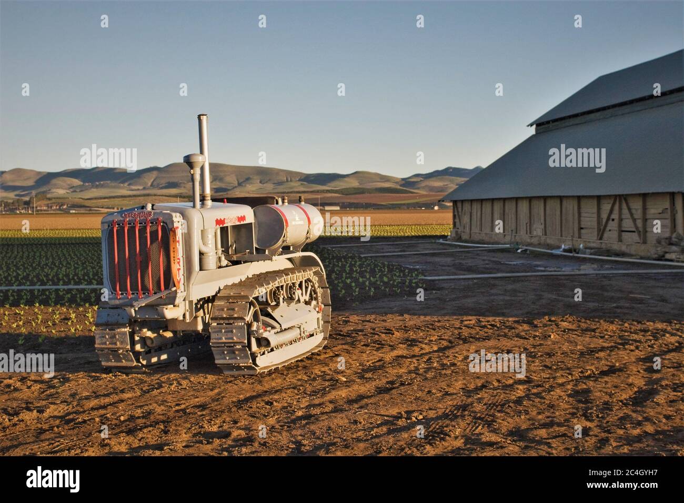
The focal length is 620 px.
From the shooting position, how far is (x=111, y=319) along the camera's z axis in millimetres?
8727

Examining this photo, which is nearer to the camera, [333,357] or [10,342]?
[333,357]

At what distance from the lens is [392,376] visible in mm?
8977

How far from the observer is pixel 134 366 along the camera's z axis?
356 inches

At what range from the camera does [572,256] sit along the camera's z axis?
1090 inches

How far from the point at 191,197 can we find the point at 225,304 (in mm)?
1679

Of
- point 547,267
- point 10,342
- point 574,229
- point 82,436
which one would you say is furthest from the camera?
point 574,229

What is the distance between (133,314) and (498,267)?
59.8 feet

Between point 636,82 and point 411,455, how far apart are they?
34925mm

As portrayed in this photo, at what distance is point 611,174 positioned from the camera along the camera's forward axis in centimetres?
2873

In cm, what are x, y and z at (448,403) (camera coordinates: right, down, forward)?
(131, 188, 762)

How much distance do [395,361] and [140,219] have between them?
447cm

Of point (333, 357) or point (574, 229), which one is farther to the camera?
point (574, 229)

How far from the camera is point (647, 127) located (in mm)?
30750

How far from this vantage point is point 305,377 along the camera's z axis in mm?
9023

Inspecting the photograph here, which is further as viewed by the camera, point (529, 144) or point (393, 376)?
point (529, 144)

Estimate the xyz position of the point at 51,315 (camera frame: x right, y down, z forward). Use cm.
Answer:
(-717, 158, 1523)

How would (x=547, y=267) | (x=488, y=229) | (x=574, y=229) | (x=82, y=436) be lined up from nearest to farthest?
1. (x=82, y=436)
2. (x=547, y=267)
3. (x=574, y=229)
4. (x=488, y=229)

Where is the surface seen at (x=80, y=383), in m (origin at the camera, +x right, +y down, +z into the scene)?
(-3.79, 1.92, 8.95)

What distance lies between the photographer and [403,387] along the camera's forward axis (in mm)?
8383

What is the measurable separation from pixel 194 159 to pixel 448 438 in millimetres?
5034

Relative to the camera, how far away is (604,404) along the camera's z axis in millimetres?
7414

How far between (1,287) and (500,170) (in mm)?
29870
